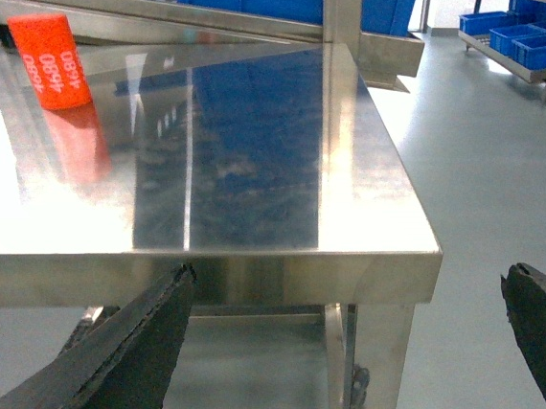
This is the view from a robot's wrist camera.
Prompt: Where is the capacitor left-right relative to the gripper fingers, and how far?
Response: left 10.3 in

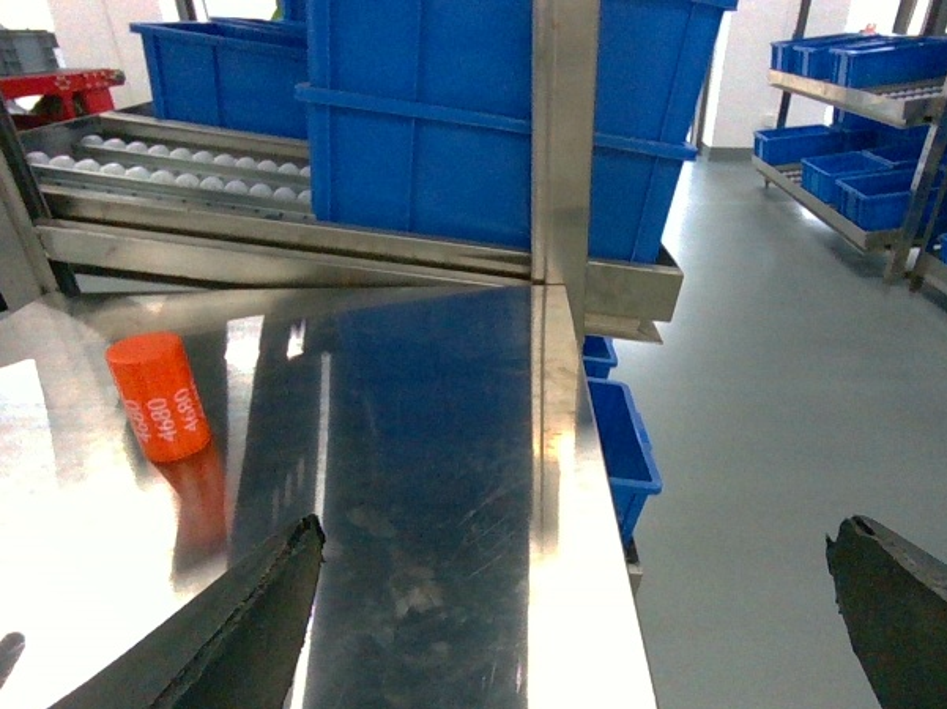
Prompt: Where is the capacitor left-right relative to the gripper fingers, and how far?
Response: left 10.2 in

